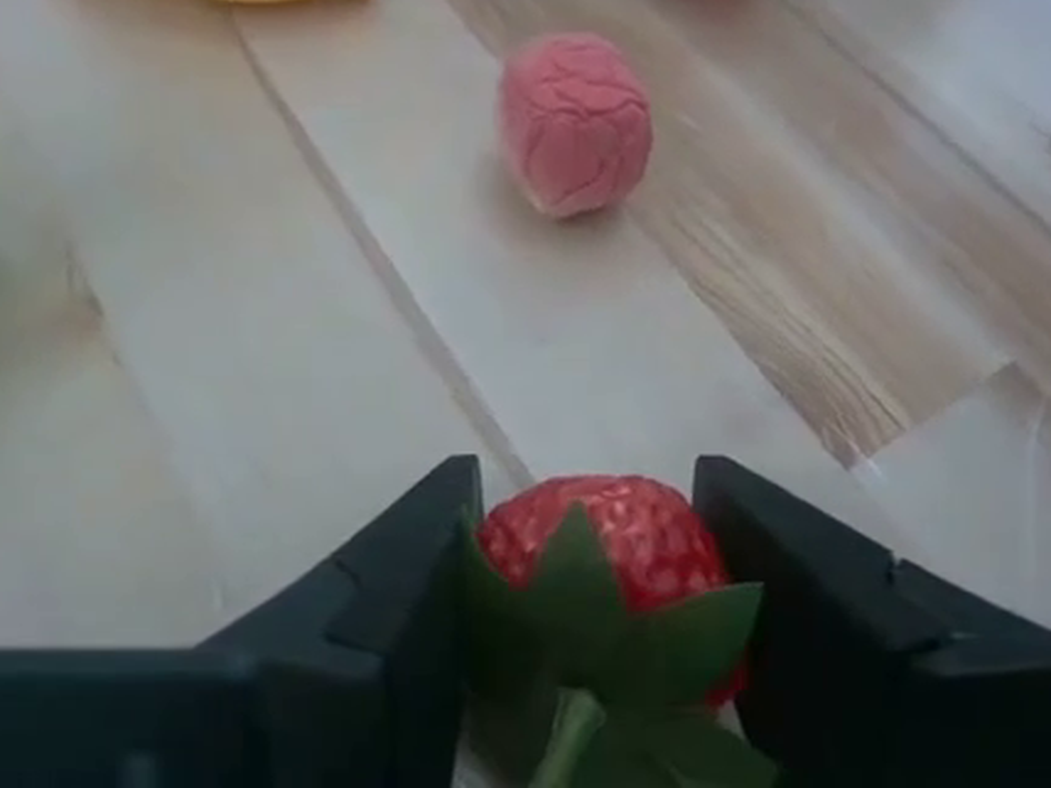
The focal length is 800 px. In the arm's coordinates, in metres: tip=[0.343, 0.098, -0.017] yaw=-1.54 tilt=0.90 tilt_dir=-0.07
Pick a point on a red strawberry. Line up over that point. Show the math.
Red strawberry: pixel (597, 548)
Going straight down, the gripper lands at: (579, 505)
Gap right in the picture ≈ -0.004 m
Gap up in the picture ≈ -0.016 m
Picture right, in the arm's axes = (cos(yaw), sin(yaw)) = (cos(-1.54), sin(-1.54)) = (0.031, -1.000)
Picture up, in the arm's axes = (-sin(yaw), cos(yaw)) = (1.000, 0.031)
Move = gap right × picture right + gap up × picture up = -0.004 × (0.031, -1.000) + (-0.016) × (1.000, 0.031) = (-0.016, 0.004) m
Goal = tip + move = (0.343, 0.098) + (-0.016, 0.004) = (0.327, 0.102) m
Distance to move = √((-0.016)² + 0.004²) = 0.016 m
Already lined up (within 0.02 m)? 0.016 < 0.02, so yes
